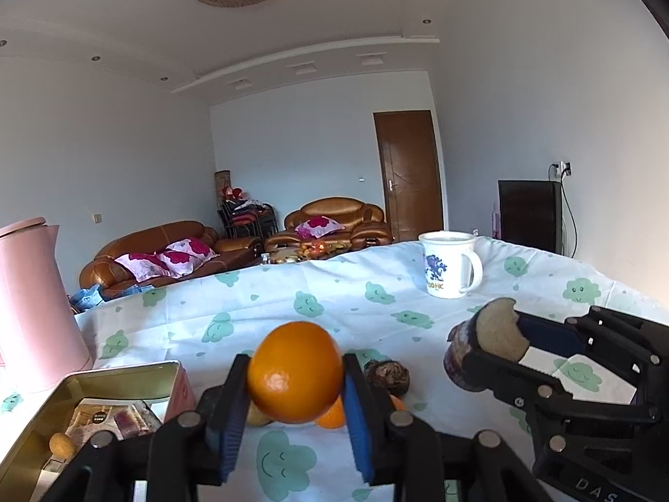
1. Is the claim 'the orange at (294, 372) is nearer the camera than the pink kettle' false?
No.
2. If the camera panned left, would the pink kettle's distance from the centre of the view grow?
No.
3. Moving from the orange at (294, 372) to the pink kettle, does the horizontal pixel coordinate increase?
No.
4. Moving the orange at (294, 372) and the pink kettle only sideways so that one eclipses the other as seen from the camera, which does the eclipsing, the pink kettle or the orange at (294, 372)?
The orange.
